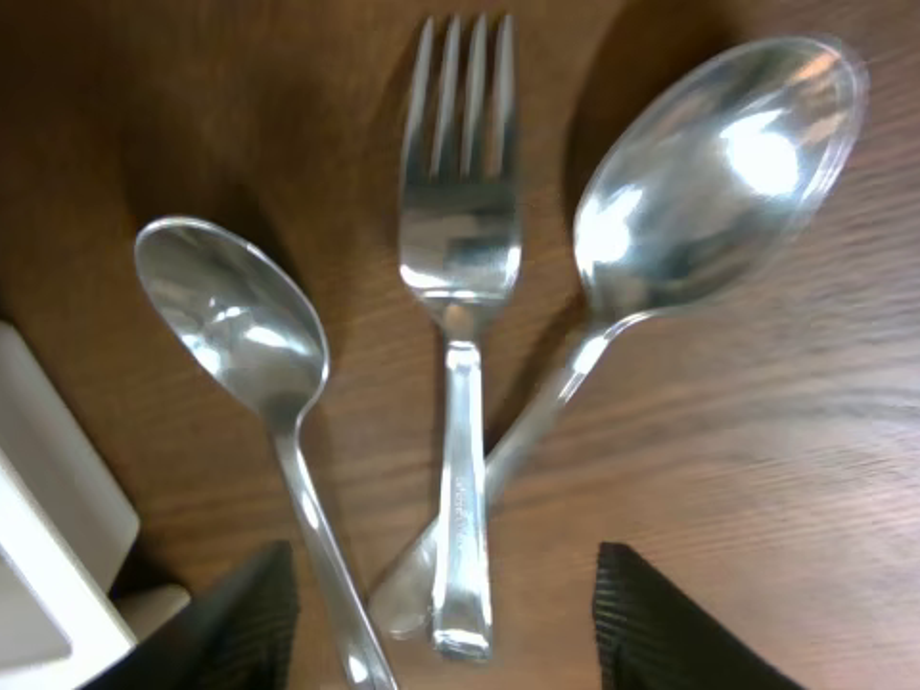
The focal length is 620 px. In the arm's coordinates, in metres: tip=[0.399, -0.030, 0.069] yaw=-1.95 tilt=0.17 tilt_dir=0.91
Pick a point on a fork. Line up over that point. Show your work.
Fork: pixel (462, 242)
Where the gripper would land: (483, 381)
Error right in the image ~ -0.005 m
Error up in the image ~ 0.037 m
Image right, in the arm's axes = (cos(yaw), sin(yaw)) = (cos(-1.95), sin(-1.95)) = (-0.370, -0.929)
Image up, in the arm's axes = (-sin(yaw), cos(yaw)) = (0.929, -0.370)
Move = error right * image right + error up * image up = -0.005 * (-0.370, -0.929) + 0.037 * (0.929, -0.370) = (0.036, -0.009) m
Goal = tip + move = (0.399, -0.030) + (0.036, -0.009) = (0.435, -0.039) m
Length of the move = sqrt(0.036**2 + (-0.009)**2) = 0.037 m
Lined up before the move (within 0.02 m)? 0.037 >= 0.02, so no
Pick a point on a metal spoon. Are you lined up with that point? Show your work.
Metal spoon: pixel (717, 173)
Where the gripper would land: (483, 381)
Error right in the image ~ 0.045 m
Error up in the image ~ 0.054 m
Image right, in the arm's axes = (cos(yaw), sin(yaw)) = (cos(-1.95), sin(-1.95)) = (-0.370, -0.929)
Image up, in the arm's axes = (-sin(yaw), cos(yaw)) = (0.929, -0.370)
Move = error right * image right + error up * image up = 0.045 * (-0.370, -0.929) + 0.054 * (0.929, -0.370) = (0.034, -0.062) m
Goal = tip + move = (0.399, -0.030) + (0.034, -0.062) = (0.433, -0.092) m
Length of the move = sqrt(0.034**2 + (-0.062)**2) = 0.071 m
Lined up (within 0.02 m)? 0.071 >= 0.02, so no
